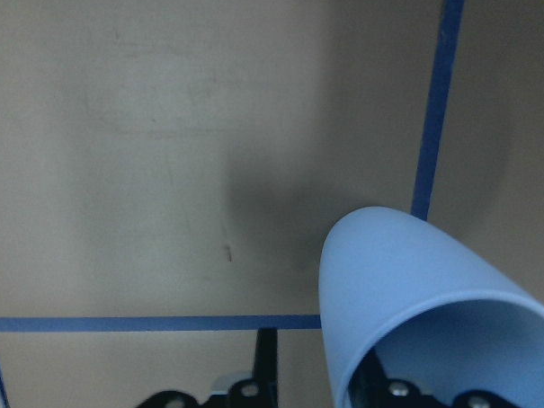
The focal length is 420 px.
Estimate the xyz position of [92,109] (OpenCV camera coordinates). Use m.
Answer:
(-0.089, -0.047, 0.209)

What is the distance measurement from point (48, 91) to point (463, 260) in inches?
8.13

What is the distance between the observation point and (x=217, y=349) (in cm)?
26.3

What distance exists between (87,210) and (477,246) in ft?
0.736

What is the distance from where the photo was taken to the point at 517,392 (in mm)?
162

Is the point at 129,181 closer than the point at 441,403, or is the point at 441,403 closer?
the point at 441,403

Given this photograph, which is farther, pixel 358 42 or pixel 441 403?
pixel 358 42

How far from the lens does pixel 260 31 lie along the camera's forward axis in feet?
0.653

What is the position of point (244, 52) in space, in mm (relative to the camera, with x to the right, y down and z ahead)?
(-13, -74, 202)

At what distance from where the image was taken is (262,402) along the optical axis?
109 mm

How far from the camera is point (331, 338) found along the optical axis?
158 mm

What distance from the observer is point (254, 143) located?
8.59 inches

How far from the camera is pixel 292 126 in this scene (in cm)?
21.6

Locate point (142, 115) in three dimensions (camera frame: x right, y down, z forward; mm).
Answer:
(-65, -45, 211)

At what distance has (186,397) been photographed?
0.110 meters

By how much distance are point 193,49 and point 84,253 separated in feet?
0.420

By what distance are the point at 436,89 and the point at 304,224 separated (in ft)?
0.328

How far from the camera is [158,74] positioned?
0.670 feet

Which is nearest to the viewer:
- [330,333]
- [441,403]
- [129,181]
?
[441,403]

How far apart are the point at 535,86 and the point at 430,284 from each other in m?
0.135

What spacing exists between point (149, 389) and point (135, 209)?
126mm

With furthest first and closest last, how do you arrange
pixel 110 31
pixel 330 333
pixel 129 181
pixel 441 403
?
pixel 129 181 > pixel 110 31 > pixel 330 333 > pixel 441 403

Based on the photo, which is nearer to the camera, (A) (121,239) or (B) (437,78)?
(B) (437,78)
